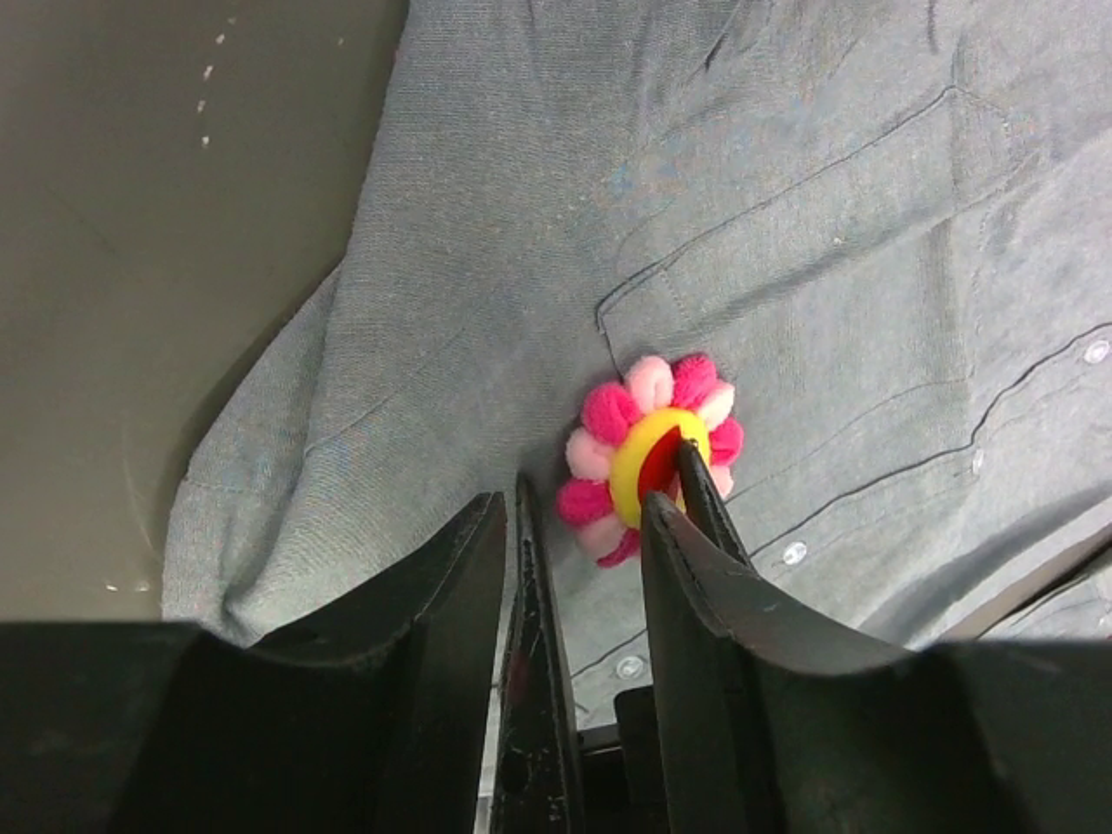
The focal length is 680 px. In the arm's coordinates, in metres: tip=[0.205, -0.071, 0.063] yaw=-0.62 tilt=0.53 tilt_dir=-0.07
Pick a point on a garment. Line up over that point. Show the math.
Garment: pixel (847, 200)
Spot straight below the gripper: (499, 411)
Offset right in the image ≈ 0.116 m
Offset up in the image ≈ 0.039 m
Image right, in the arm's axes = (cos(yaw), sin(yaw)) = (cos(-0.62), sin(-0.62)) = (0.814, -0.581)
Image up, in the arm's axes = (-sin(yaw), cos(yaw)) = (0.581, 0.814)
Move = offset right × image right + offset up × image up = 0.116 × (0.814, -0.581) + 0.039 × (0.581, 0.814) = (0.117, -0.036) m
Goal = tip + move = (0.205, -0.071) + (0.117, -0.036) = (0.322, -0.107) m
Length of the move = √(0.117² + (-0.036)²) = 0.122 m
Lined up before moving (within 0.02 m)? 0.122 ≥ 0.02, so no
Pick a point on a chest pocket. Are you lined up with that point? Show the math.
Chest pocket: pixel (817, 287)
Spot straight below the gripper: (499, 411)
Offset right in the image ≈ 0.111 m
Offset up in the image ≈ 0.012 m
Image right, in the arm's axes = (cos(yaw), sin(yaw)) = (cos(-0.62), sin(-0.62)) = (0.814, -0.581)
Image up, in the arm's axes = (-sin(yaw), cos(yaw)) = (0.581, 0.814)
Move = offset right × image right + offset up × image up = 0.111 × (0.814, -0.581) + 0.012 × (0.581, 0.814) = (0.097, -0.055) m
Goal = tip + move = (0.205, -0.071) + (0.097, -0.055) = (0.302, -0.126) m
Length of the move = √(0.097² + (-0.055)²) = 0.112 m
Lined up (within 0.02 m)? 0.112 ≥ 0.02, so no
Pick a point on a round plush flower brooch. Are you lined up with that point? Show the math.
Round plush flower brooch: pixel (638, 421)
Spot straight below the gripper: (499, 411)
Offset right in the image ≈ 0.041 m
Offset up in the image ≈ -0.013 m
Image right, in the arm's axes = (cos(yaw), sin(yaw)) = (cos(-0.62), sin(-0.62)) = (0.814, -0.581)
Image up, in the arm's axes = (-sin(yaw), cos(yaw)) = (0.581, 0.814)
Move = offset right × image right + offset up × image up = 0.041 × (0.814, -0.581) + (-0.013) × (0.581, 0.814) = (0.026, -0.034) m
Goal = tip + move = (0.205, -0.071) + (0.026, -0.034) = (0.231, -0.105) m
Length of the move = √(0.026² + (-0.034)²) = 0.043 m
Lined up (within 0.02 m)? 0.043 ≥ 0.02, so no
